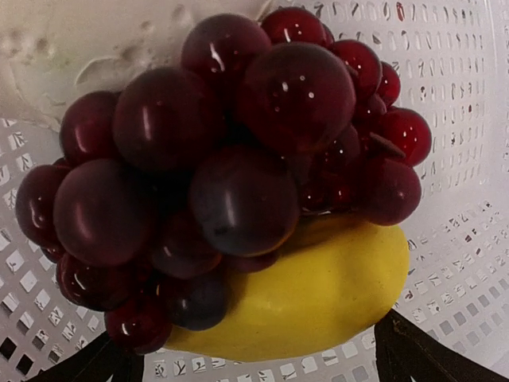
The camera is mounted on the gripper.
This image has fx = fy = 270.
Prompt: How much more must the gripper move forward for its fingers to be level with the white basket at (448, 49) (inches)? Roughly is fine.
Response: Something like 3 in.

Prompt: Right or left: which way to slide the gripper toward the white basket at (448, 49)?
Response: Right, that's it.

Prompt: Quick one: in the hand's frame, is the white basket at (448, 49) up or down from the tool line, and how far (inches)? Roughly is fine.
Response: You'd move 4 in up.

